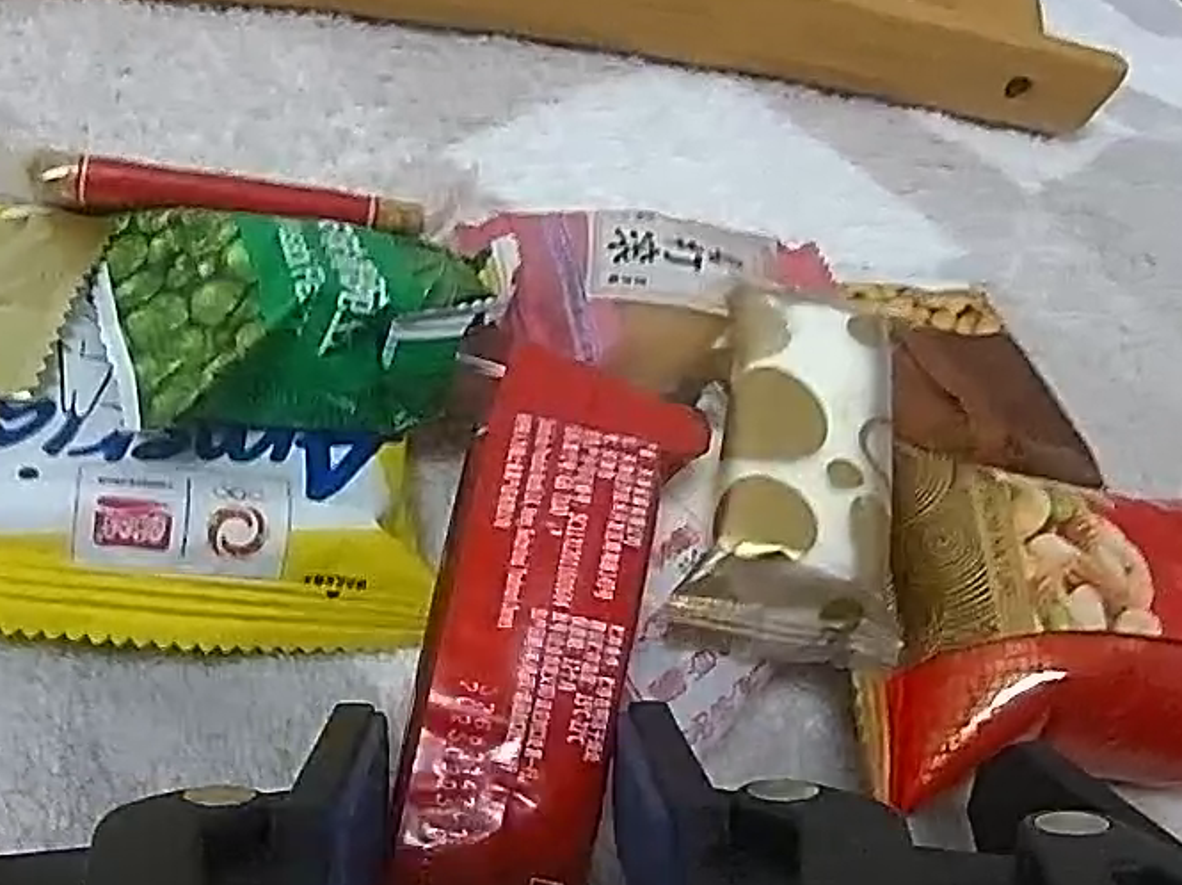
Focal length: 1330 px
Question: How wide is the green packet located at (x=295, y=326), so I know how far to open the claw in centimeters? Number only.
Answer: 3.0

Question: Please determine how far apart the dark red packet located at (x=541, y=589) and the green packet located at (x=295, y=326) are. [centimeters] Number only.
Answer: 4.9

Question: Let me know the depth of the yellow packet located at (x=77, y=525). [centimeters] Number only.
Answer: 16.9

Question: how long the green packet located at (x=295, y=326) is in centimeters? Number only.
Answer: 5.2

Question: What's the distance from my viewpoint to the dark red packet located at (x=541, y=589) in centimeters? Number only.
Answer: 16.7

